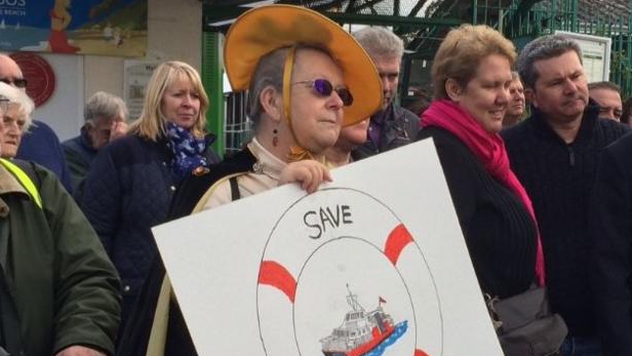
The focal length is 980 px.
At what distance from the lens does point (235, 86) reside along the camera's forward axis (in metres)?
2.39

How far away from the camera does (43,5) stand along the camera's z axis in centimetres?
1211

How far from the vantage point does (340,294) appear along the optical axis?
6.64 feet

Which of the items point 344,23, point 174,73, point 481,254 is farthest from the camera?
point 344,23

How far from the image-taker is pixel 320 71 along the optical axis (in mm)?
2223

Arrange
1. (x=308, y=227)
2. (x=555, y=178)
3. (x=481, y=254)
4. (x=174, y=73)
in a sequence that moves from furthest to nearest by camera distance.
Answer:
(x=174, y=73), (x=555, y=178), (x=481, y=254), (x=308, y=227)

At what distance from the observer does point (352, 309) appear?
2036 mm

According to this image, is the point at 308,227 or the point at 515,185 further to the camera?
the point at 515,185

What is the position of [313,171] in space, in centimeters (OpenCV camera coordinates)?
(0, -1, 204)

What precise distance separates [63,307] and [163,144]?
2204 mm

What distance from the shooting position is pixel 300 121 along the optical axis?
2184 mm

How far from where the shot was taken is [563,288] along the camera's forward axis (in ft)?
11.3

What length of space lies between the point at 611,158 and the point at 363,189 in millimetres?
1428

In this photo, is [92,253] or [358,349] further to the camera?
[92,253]

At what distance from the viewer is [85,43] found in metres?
12.2

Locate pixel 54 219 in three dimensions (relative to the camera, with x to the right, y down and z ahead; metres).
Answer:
(-0.67, 0.11, 2.58)

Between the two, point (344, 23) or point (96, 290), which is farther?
point (344, 23)

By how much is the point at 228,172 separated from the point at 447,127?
105 centimetres

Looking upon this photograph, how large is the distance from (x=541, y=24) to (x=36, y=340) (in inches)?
403

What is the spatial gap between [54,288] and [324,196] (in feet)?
2.75

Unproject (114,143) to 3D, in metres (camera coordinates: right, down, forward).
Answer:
(-0.93, -0.16, 4.58)

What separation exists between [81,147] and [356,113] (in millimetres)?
4031

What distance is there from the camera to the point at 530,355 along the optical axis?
2846 mm
